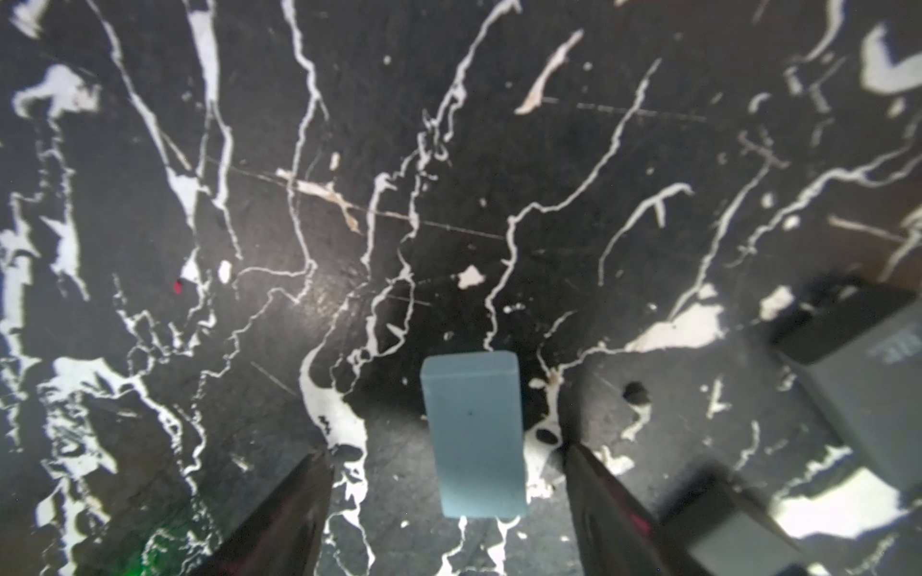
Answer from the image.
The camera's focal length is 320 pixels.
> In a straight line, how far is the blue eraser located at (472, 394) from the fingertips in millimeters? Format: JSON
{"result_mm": 29}
